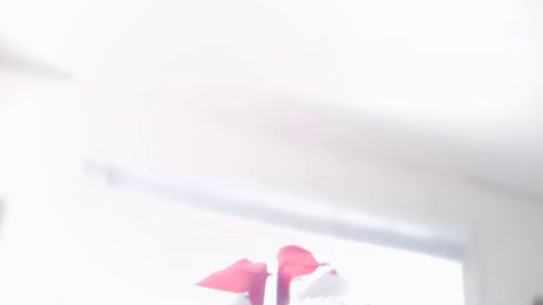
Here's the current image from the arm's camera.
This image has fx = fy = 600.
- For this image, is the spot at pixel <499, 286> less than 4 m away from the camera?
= Yes.
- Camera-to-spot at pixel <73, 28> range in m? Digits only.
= 1.53
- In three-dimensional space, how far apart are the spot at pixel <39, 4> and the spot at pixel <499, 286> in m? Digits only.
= 1.71
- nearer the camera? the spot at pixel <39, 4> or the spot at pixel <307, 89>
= spot at pixel <39, 4>
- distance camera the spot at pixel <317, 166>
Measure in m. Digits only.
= 1.88
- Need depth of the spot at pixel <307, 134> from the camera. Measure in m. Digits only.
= 1.88
